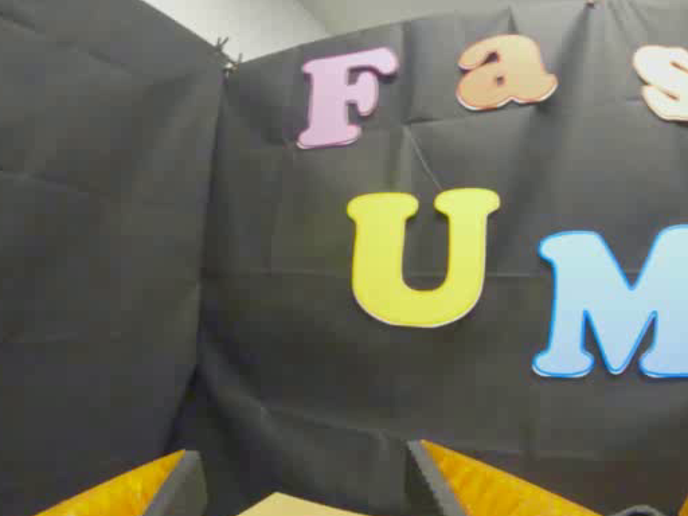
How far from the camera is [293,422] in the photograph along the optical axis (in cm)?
102.5

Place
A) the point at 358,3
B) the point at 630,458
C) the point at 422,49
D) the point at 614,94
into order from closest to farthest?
the point at 630,458 → the point at 614,94 → the point at 422,49 → the point at 358,3

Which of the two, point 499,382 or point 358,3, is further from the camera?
point 358,3

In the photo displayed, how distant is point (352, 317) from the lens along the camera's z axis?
3.453 feet

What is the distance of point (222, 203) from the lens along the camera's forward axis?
1.350m

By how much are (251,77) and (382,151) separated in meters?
0.770

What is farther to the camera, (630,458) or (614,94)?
(614,94)

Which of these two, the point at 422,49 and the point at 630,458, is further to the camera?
the point at 422,49

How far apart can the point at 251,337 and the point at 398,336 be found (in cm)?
42.0

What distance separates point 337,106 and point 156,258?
78.4 centimetres

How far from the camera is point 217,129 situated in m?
1.477

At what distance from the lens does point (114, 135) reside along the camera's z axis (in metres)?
1.033

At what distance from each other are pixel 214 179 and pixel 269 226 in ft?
1.146

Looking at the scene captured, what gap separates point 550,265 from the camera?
888 mm

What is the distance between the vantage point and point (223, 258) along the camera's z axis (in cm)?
126.9

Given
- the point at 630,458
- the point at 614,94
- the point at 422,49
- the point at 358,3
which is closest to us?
the point at 630,458

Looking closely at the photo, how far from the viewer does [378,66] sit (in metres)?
1.278

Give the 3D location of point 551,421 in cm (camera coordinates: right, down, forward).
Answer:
(45.6, 39.7, 78.1)

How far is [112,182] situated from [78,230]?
192 millimetres

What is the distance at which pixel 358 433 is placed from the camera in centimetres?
95.3

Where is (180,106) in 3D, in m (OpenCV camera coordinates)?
(-0.549, -0.589, 1.291)

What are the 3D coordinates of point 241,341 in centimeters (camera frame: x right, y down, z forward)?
(-28.8, 27.3, 116.0)

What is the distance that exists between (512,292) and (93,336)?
100.5 centimetres
